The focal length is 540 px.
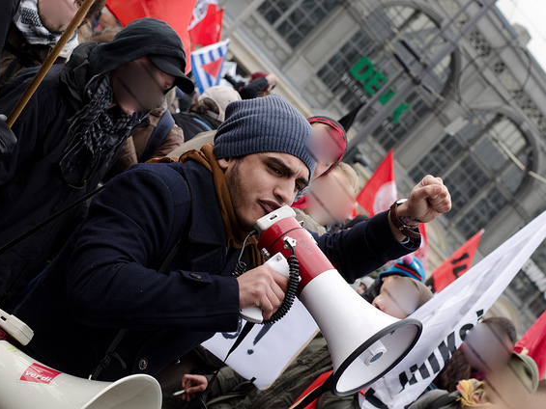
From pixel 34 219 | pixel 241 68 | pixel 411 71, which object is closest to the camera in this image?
pixel 34 219

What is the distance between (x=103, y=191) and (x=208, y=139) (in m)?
1.30

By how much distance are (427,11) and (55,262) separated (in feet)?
60.1

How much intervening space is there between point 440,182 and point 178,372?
168 cm

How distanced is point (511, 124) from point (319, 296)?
20362 mm

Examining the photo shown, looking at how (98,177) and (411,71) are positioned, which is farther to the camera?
(411,71)

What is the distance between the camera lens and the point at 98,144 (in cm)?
244

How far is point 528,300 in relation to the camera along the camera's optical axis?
19.8m

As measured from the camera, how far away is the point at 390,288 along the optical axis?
11.4 feet

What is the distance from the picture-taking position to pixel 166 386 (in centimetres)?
270

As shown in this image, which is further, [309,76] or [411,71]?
[309,76]

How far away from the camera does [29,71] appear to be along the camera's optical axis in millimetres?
2204

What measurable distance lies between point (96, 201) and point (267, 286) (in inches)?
21.3

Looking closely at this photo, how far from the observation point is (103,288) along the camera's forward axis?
1.35 metres

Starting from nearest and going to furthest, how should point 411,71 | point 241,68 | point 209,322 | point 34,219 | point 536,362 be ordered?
1. point 209,322
2. point 34,219
3. point 536,362
4. point 411,71
5. point 241,68

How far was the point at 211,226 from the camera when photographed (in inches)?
63.1

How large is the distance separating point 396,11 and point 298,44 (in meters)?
3.58

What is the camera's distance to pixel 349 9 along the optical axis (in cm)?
1764

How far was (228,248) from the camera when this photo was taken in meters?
1.73

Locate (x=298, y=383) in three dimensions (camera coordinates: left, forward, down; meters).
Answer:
(-0.13, 2.71, 0.89)

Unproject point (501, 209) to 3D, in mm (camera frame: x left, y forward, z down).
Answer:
(-8444, 19939, 197)

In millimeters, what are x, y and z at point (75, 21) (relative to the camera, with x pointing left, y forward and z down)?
(618, 1714, -574)

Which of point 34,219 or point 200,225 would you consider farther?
point 34,219
